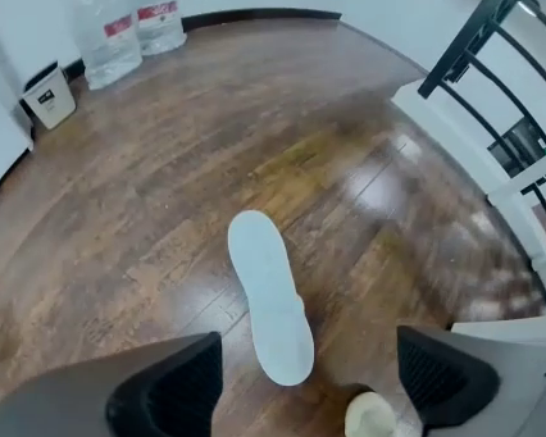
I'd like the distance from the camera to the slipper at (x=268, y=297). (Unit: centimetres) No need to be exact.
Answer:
Its depth is about 38 centimeters.
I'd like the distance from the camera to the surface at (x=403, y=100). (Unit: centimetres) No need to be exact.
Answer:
Its depth is about 77 centimeters.
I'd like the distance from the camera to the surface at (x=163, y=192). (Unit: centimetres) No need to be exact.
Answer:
Its depth is about 47 centimeters.
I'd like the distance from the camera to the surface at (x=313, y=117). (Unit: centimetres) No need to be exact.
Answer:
Its depth is about 65 centimeters.
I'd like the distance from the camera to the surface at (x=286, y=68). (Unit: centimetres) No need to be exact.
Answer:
Its depth is about 80 centimeters.
